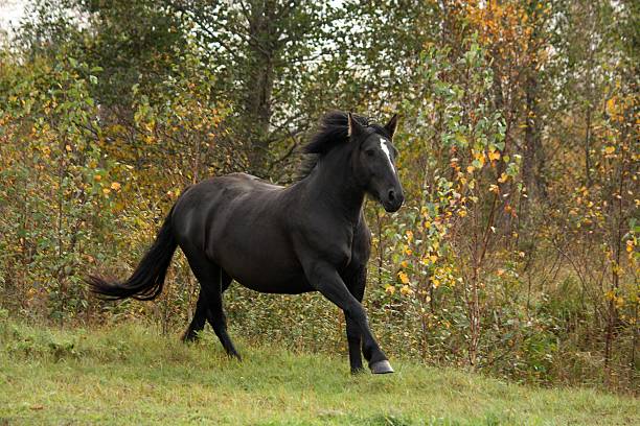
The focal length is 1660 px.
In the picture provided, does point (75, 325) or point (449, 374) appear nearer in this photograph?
point (449, 374)

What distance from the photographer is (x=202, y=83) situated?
21.4 metres

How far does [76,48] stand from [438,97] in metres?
10.9

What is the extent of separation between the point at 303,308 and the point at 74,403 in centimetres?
937

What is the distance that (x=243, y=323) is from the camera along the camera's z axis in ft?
72.2

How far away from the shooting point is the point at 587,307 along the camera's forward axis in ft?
75.8

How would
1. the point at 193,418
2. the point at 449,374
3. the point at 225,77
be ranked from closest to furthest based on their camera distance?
the point at 193,418 < the point at 449,374 < the point at 225,77

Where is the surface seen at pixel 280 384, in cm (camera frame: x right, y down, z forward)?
(-33, 147, 1418)

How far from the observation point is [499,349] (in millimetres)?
19984

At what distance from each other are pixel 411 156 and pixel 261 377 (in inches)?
294

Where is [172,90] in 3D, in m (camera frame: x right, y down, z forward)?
(-2.15, -1.79, 24.20)

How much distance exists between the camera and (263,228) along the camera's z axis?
52.0 feet

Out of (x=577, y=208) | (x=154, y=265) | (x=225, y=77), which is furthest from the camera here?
(x=225, y=77)

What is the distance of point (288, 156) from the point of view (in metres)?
27.0

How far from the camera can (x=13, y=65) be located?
29.5m

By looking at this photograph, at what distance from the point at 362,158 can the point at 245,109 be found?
1399 cm

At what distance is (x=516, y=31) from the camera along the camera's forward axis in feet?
68.2

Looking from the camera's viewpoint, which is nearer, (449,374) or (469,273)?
(449,374)

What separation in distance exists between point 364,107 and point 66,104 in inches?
300

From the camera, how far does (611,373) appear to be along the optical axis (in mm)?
19359

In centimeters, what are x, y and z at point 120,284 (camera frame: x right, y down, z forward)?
(-212, 76, 1770)

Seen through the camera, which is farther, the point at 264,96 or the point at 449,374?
the point at 264,96

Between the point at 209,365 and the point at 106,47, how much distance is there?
1353cm
